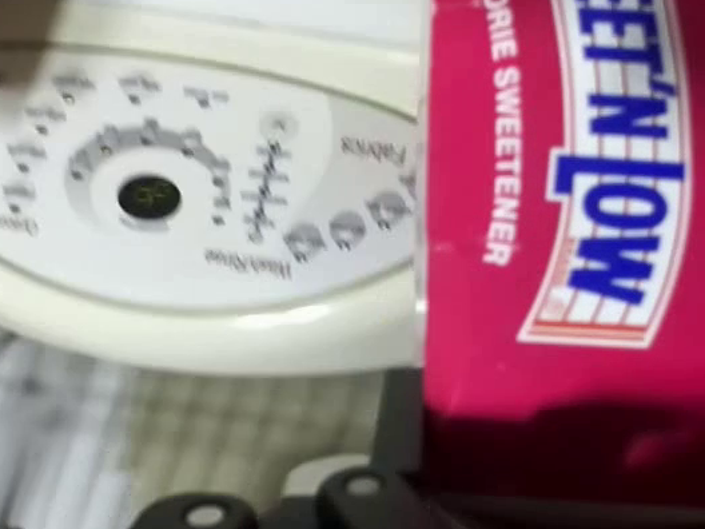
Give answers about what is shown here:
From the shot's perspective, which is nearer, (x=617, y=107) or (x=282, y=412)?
(x=617, y=107)

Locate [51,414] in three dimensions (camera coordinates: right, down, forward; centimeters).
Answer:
(-26.9, 13.6, 90.3)

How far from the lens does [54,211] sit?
56.7cm

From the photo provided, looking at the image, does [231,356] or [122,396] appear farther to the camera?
[122,396]

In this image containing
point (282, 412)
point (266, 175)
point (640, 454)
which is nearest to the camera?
point (640, 454)

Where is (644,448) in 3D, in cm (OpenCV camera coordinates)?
(4.2, 2.6, 13.7)

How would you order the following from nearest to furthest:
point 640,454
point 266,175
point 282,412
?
point 640,454, point 266,175, point 282,412

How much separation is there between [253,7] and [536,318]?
1.409 ft

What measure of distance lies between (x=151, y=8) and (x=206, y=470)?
0.44 m

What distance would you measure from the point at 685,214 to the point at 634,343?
0.82 inches

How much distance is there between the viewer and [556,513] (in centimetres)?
13.9

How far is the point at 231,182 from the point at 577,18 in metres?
0.41

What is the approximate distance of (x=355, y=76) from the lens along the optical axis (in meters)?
0.54

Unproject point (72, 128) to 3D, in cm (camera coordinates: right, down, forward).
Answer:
(-15.3, -7.4, 55.8)

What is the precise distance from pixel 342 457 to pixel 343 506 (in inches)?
29.17

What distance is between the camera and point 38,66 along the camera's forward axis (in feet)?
1.84

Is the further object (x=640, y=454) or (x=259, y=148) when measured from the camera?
(x=259, y=148)

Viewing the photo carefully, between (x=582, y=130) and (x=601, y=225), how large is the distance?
0.048 ft

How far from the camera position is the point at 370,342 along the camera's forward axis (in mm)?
538

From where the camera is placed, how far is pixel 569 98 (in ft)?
0.48

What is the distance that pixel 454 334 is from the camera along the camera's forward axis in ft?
0.46

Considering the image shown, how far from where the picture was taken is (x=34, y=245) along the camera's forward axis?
572 mm

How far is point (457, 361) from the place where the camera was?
0.14 m
